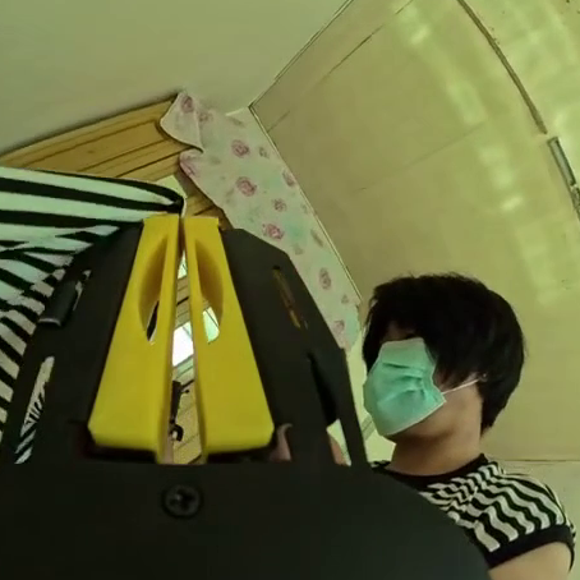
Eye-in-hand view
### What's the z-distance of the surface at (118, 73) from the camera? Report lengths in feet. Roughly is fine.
5 feet

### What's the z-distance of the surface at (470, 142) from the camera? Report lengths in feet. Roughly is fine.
7 feet

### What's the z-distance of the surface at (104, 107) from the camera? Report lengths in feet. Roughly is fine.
6 feet

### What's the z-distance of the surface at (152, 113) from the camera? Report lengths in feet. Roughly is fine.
7 feet

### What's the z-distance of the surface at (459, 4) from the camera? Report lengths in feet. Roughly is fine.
6 feet

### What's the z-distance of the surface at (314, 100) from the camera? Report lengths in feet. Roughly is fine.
9 feet

